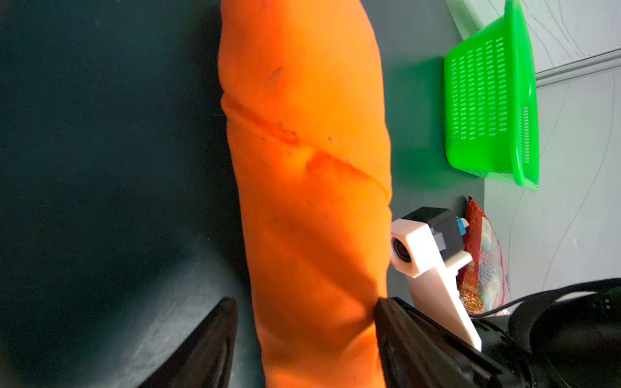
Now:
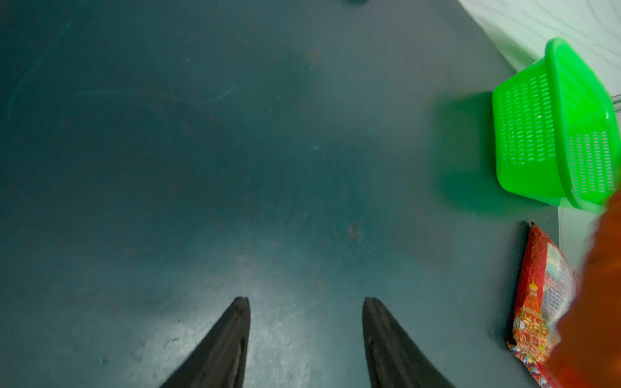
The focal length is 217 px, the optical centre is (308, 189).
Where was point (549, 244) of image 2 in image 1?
[483, 218]
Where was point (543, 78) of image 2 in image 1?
[499, 40]
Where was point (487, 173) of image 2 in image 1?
[438, 148]
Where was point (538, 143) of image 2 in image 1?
[490, 116]
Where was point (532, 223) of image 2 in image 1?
[469, 198]
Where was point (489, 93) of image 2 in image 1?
[442, 58]
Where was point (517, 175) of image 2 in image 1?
[466, 151]
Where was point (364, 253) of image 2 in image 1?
hidden
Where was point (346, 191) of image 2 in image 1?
hidden
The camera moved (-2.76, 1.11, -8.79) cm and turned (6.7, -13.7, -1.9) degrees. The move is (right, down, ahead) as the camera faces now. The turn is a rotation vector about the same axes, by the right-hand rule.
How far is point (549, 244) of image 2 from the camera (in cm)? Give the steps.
Match in image 1: (483, 218)
Lens distortion: small
With the camera's turn undone = (483, 218) rotated by (-6.7, 13.7, 1.9) degrees = (598, 266)
Disparity in x = 598 − 549 = 49 px
Pixels from centre = 598 − 308 = 290 px
Depth = (focal length × move right − pixels from centre × move ahead) ÷ disparity = (217 × (-2.76) − 290 × (-8.79)) ÷ 49 = (-598.92 − (-2549.1)) ÷ 49 = 1950.18 ÷ 49 = 39.8 cm
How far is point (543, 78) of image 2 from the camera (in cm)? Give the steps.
Match in image 1: (499, 40)
Lens distortion: small, but non-square pixels can throw off triangulation
Depth by eye ≈ 33.8 cm
